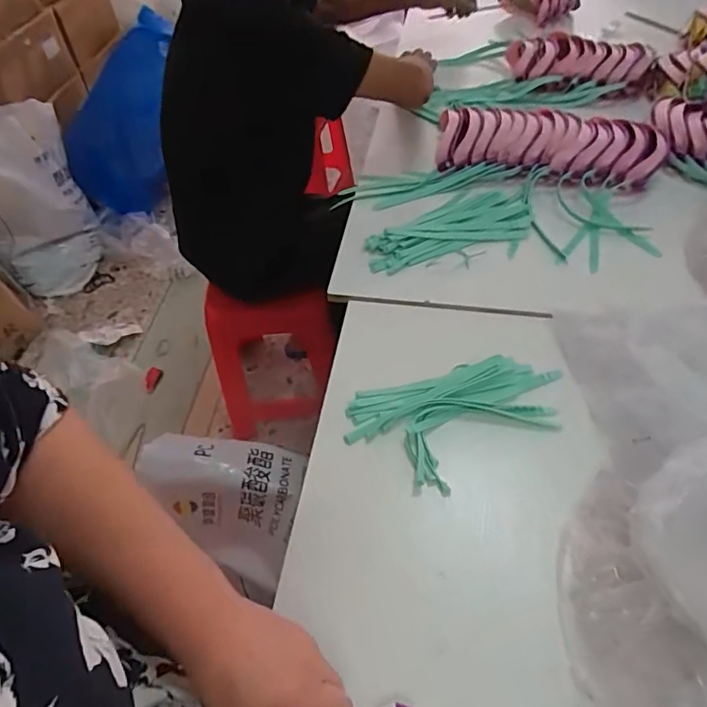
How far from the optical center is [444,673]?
1.549 ft

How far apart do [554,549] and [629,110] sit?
888mm

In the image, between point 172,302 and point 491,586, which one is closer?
point 491,586

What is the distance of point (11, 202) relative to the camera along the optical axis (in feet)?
5.579

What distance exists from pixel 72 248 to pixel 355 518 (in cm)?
175.4

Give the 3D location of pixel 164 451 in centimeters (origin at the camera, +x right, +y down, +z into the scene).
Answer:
(-36.6, 18.9, 100.6)

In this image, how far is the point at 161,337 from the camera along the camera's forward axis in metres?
1.706

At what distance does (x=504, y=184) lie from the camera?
85.0 centimetres

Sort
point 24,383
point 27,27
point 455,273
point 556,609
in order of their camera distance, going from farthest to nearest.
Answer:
point 27,27
point 455,273
point 556,609
point 24,383

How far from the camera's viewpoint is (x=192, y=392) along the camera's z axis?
5.282 ft

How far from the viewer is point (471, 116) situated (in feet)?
2.905

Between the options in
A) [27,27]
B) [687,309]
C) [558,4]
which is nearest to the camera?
[687,309]

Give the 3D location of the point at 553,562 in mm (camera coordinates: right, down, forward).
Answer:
(192, 201, 499)

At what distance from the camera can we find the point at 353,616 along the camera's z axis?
0.493 metres

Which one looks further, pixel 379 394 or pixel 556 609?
pixel 379 394

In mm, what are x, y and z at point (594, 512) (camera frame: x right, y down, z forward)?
(238, 157, 513)

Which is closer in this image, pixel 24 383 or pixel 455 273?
pixel 24 383

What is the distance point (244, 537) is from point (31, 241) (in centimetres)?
135.0

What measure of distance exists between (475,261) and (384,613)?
1.579 feet

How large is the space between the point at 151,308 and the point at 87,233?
1.214 feet

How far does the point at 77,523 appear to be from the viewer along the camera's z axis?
338 millimetres

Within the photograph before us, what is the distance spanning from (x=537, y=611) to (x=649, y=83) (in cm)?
99.2

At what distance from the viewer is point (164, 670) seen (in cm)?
36.8
